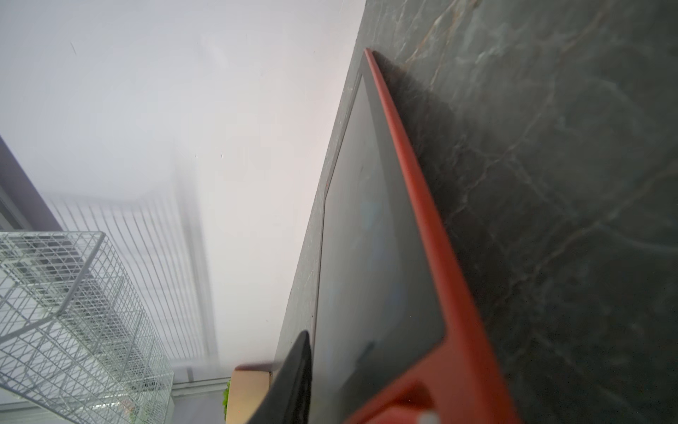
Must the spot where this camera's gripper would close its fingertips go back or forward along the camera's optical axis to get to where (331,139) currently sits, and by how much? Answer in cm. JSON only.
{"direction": "forward", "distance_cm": 18.7}

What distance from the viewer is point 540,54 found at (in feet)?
0.215

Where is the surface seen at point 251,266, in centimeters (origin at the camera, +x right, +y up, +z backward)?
(-16.8, -10.5, -44.6)

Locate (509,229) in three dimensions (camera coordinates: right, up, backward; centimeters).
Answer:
(4.9, -0.6, -6.9)

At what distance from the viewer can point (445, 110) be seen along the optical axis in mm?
98

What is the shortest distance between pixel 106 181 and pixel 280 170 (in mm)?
215

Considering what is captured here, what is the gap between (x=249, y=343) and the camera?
0.644 m

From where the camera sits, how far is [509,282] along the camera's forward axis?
69mm

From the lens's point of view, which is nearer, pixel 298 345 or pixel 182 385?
pixel 298 345

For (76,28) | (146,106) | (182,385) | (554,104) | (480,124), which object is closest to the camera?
(554,104)

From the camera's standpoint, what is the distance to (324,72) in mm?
242

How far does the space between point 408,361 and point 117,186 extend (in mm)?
390

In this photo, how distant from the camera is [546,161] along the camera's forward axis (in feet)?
0.201

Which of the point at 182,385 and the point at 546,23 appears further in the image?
the point at 182,385

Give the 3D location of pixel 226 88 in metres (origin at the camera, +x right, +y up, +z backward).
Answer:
(-0.118, 0.112, -0.243)

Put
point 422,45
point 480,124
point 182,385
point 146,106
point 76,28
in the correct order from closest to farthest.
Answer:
point 480,124
point 422,45
point 76,28
point 146,106
point 182,385

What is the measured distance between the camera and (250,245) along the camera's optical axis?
0.403 metres

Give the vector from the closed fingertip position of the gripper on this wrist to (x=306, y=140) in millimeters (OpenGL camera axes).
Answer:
(-42, 125, -190)

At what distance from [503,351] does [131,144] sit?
1.183 feet

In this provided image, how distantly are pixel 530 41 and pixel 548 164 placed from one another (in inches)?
1.39

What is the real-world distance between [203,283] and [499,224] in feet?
1.734

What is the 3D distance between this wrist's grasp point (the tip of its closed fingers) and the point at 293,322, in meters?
0.379

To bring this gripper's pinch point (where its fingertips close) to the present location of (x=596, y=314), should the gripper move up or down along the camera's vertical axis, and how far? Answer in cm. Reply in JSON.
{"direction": "up", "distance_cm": 2.9}

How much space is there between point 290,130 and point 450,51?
0.207 meters

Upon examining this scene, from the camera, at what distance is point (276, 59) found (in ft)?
0.759

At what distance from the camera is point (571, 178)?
5.6 cm
